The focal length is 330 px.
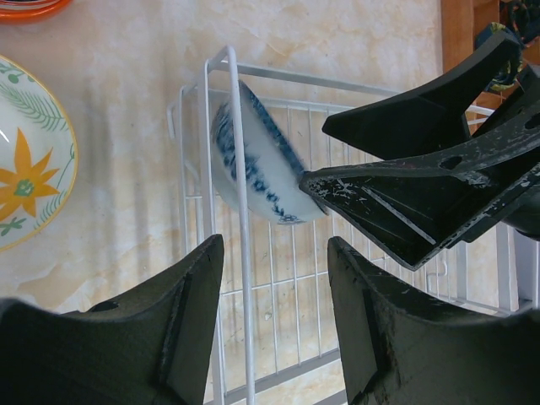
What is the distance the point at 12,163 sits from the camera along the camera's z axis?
0.732ft

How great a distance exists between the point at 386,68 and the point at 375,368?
18.55 inches

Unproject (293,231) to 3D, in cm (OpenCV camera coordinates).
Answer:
(2.1, 3.2, 37.5)

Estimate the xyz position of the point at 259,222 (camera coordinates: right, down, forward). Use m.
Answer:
(-0.016, 0.021, 0.351)

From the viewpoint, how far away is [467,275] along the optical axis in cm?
57.3

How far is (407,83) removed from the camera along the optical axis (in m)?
0.489

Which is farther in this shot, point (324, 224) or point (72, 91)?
point (324, 224)

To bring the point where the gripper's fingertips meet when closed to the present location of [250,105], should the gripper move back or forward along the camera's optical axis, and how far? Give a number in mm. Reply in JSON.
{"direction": "forward", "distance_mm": 51}

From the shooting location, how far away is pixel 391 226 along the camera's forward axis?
0.184 meters

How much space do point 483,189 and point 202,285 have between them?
0.130 metres

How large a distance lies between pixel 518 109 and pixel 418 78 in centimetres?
38.6

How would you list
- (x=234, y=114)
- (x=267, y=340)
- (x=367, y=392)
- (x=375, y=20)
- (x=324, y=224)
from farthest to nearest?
(x=375, y=20) > (x=324, y=224) > (x=267, y=340) > (x=234, y=114) > (x=367, y=392)

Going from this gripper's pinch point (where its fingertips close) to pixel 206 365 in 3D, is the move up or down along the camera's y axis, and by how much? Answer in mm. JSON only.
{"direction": "down", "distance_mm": 38}

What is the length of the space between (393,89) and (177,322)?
1.569 ft

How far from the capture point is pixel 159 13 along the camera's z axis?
29.9cm

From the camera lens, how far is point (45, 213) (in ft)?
0.663

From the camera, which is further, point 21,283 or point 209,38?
point 209,38

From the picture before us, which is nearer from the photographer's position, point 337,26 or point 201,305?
point 201,305

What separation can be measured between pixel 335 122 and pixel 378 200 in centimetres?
8.4

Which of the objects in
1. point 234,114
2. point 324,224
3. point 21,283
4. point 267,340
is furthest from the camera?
point 324,224

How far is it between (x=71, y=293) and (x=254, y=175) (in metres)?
0.183

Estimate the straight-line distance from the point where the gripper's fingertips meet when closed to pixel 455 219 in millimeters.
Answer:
91

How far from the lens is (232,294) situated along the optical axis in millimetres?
332

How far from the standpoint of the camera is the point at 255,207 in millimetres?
214

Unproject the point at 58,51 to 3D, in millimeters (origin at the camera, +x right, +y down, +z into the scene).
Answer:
(-170, -119, 257)

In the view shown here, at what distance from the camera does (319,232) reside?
1.297 feet

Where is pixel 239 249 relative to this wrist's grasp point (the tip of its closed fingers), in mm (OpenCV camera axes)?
(-37, 28, 189)
